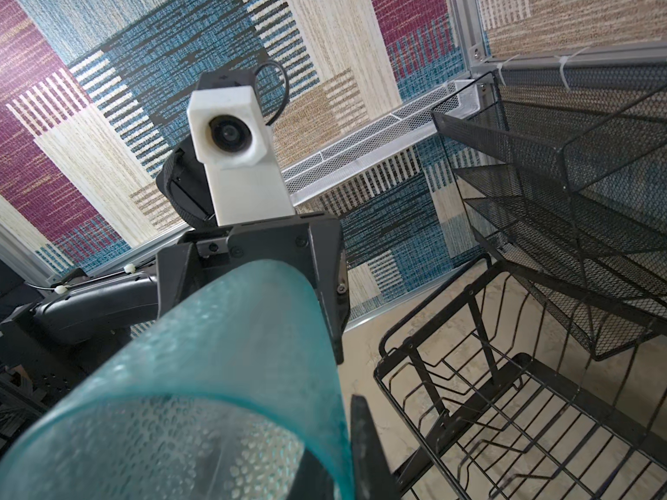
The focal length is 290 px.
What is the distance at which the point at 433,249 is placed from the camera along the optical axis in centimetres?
77.4

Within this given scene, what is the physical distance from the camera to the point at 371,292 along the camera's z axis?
81.4 centimetres

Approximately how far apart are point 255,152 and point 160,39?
0.532 meters

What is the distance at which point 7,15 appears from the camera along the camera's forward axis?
0.492 m

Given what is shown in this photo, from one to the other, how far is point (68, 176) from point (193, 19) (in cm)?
38.5

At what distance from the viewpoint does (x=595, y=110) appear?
0.340m

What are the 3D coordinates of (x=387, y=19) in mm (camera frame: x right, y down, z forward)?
(104, -408, 546)

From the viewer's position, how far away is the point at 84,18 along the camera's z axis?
19.75 inches

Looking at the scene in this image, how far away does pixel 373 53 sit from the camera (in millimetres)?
569

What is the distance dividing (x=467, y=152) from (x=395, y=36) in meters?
0.283

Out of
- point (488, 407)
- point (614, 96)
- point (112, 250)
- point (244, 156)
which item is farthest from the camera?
point (112, 250)

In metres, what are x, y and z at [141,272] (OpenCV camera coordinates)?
(-0.201, 0.022, 0.315)

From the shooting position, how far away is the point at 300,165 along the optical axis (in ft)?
2.033

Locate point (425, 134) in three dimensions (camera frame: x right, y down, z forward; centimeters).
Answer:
(17.3, -20.2, 54.1)

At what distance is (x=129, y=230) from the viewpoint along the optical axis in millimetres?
666

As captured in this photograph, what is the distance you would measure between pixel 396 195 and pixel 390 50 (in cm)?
27.9

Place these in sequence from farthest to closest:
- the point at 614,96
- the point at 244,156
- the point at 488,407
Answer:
the point at 488,407
the point at 614,96
the point at 244,156

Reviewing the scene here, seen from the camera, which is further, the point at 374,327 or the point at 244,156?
the point at 374,327

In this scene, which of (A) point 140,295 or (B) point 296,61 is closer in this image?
(A) point 140,295

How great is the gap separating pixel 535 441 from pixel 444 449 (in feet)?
0.395

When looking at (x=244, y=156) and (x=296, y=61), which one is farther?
(x=296, y=61)

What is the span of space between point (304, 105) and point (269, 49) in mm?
108

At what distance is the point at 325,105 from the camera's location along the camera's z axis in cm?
60.0
